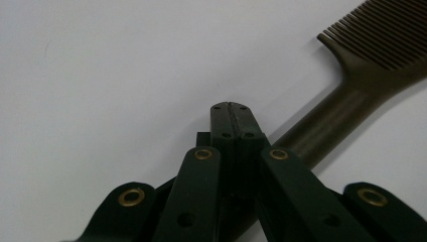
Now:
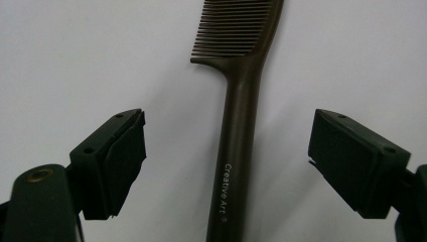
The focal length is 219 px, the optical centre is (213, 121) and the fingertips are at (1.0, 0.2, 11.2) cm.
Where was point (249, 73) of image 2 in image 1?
[374, 87]
